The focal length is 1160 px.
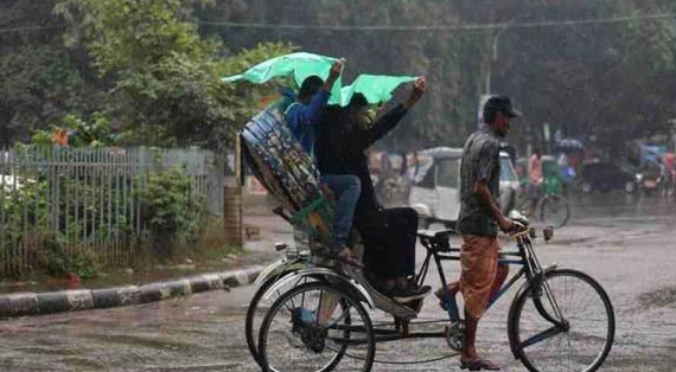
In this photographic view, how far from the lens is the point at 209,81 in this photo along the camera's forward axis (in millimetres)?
16480

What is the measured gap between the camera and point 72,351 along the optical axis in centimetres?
857

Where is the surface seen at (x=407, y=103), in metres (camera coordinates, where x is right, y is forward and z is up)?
(0.42, 7.07, 0.50)

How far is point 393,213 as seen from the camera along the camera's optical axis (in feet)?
23.1

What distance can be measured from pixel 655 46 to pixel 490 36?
21.5 ft

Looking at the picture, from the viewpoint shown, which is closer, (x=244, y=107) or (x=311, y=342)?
(x=311, y=342)

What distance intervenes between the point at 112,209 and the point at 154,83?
3.31 metres

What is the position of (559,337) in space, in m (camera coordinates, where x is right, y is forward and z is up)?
(1.42, 7.41, -0.97)

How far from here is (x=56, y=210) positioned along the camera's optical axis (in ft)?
42.1

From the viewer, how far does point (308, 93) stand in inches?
285

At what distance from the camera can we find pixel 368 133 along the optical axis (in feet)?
23.6

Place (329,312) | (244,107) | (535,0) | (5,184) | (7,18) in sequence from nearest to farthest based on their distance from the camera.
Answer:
(329,312)
(5,184)
(244,107)
(7,18)
(535,0)

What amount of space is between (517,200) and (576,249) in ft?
20.6

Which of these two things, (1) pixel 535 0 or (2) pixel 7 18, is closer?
(2) pixel 7 18

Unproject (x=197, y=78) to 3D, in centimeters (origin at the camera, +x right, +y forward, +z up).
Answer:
(-199, 1650, 152)

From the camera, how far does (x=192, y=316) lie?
35.3 feet

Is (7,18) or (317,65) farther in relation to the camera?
(7,18)

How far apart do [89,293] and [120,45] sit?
23.6ft

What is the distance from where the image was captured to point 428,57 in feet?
144

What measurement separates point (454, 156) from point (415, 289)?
16.5 meters

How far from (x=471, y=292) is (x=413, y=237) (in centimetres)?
49

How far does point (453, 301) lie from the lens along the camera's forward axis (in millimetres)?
7221

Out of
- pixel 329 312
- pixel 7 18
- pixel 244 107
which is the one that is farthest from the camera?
pixel 7 18
